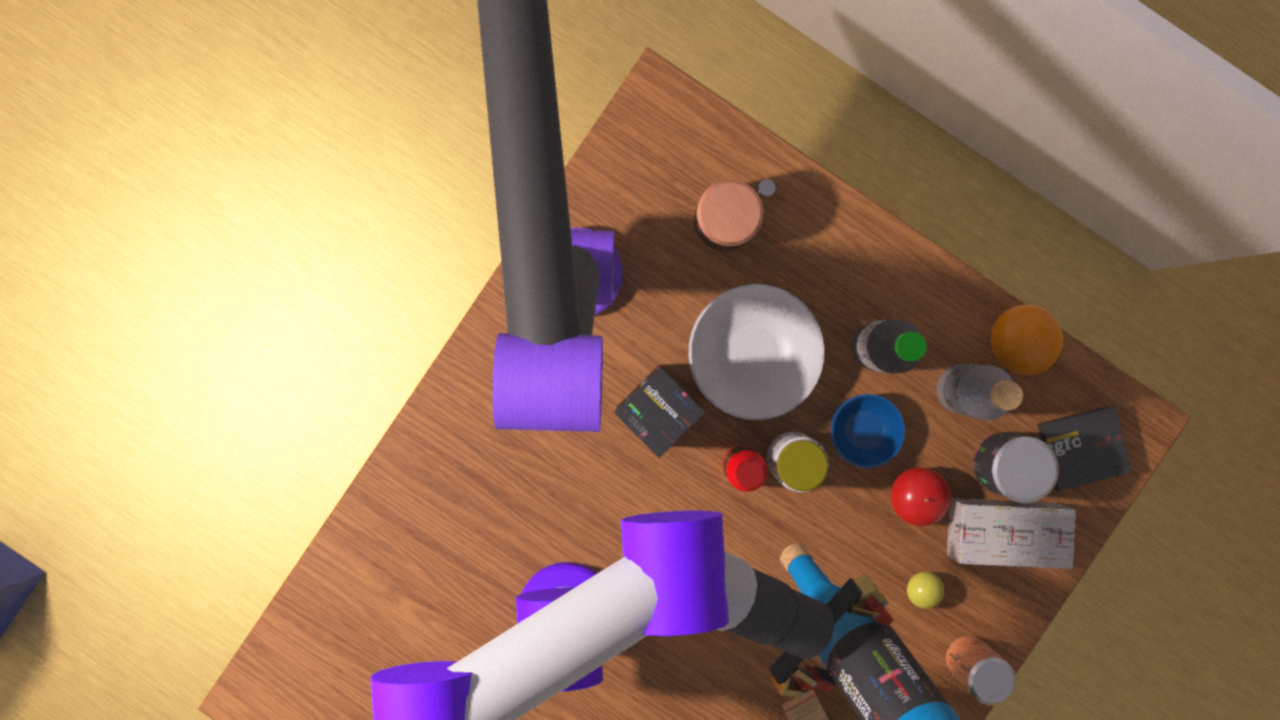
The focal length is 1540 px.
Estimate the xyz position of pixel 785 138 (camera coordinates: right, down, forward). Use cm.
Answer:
(22.9, -34.9, 242.9)

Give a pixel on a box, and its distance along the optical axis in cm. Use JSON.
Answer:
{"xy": [659, 411], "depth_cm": 163.3}

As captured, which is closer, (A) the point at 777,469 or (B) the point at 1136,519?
(A) the point at 777,469

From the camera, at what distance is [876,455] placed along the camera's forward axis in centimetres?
181.6

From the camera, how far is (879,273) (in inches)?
71.95

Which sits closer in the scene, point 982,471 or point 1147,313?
point 982,471

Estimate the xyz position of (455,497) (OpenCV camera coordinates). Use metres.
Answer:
(-0.219, 0.163, 1.830)

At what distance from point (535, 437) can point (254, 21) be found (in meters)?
0.99

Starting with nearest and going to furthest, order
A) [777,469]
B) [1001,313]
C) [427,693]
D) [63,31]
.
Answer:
[427,693] → [777,469] → [1001,313] → [63,31]

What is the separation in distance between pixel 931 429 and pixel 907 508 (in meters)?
0.11

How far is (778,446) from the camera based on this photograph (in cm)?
174.2

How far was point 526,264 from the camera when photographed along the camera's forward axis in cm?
128.0

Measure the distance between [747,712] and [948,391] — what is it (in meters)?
0.45

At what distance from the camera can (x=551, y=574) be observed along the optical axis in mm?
1796

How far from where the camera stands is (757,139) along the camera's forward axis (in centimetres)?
182.6

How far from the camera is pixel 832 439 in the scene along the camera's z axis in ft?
5.89

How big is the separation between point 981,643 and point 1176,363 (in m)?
0.85

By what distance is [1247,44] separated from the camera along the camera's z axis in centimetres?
242.7

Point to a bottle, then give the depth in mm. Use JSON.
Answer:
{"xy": [745, 468], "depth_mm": 1695}
